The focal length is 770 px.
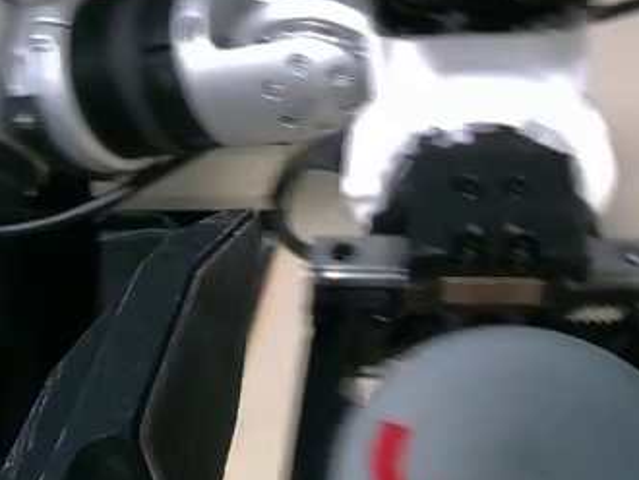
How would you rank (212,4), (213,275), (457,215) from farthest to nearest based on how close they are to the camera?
(212,4), (457,215), (213,275)

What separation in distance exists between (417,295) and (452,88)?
53mm

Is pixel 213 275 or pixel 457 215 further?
pixel 457 215

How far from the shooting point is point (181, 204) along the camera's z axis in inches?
49.07

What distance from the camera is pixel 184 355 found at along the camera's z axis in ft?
0.308

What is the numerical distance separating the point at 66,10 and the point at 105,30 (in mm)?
16

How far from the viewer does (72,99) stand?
0.843ft

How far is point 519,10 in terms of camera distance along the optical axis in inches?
6.36

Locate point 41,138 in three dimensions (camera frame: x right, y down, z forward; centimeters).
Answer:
(-9.3, -3.5, 27.0)

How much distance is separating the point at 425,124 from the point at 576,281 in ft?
0.174

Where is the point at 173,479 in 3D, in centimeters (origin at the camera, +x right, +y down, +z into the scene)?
(-1.6, 2.7, 8.9)

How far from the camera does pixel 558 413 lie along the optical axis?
0.364ft

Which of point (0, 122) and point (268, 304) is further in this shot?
point (268, 304)

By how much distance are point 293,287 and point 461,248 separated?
8.78 inches

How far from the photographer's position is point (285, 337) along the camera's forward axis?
36.2 cm

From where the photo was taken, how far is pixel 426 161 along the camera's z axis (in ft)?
0.580

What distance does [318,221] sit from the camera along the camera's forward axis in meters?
0.422

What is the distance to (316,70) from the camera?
0.228 meters

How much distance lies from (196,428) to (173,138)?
0.176 meters

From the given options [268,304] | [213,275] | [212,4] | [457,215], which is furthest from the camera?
[268,304]

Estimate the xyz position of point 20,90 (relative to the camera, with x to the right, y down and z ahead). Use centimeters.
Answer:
(-9.7, -5.0, 26.2)

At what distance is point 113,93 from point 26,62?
0.103 feet
